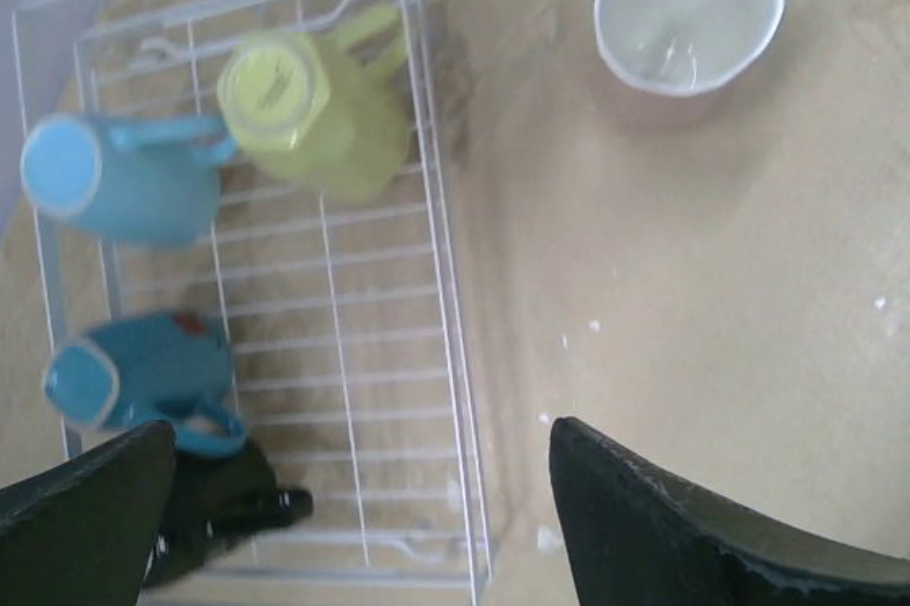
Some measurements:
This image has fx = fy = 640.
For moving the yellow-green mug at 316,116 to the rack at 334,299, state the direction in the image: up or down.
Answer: down
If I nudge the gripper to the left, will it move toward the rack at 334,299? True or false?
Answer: true
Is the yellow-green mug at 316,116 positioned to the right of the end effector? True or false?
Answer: false
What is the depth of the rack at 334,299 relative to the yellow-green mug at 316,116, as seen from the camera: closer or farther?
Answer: farther
